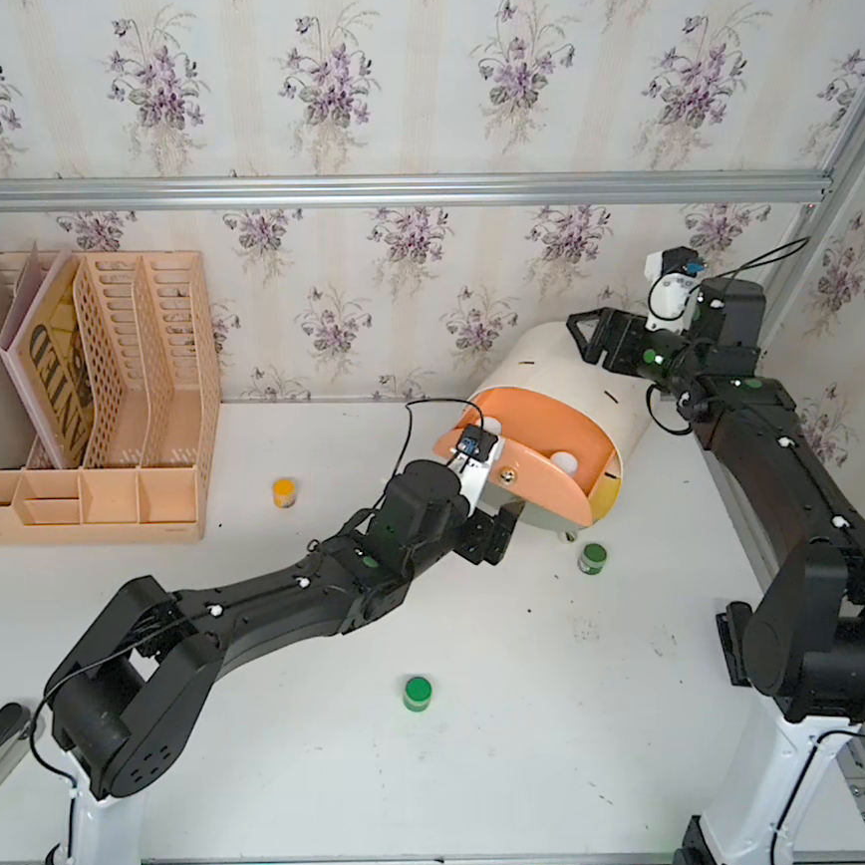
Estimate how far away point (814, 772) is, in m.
0.577
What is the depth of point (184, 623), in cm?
51.1
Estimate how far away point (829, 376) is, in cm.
100.8
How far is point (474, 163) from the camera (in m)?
0.977
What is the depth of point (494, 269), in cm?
109.5
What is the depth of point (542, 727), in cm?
88.3
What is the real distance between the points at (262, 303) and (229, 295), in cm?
5.2
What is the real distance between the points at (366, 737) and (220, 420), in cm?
58.2
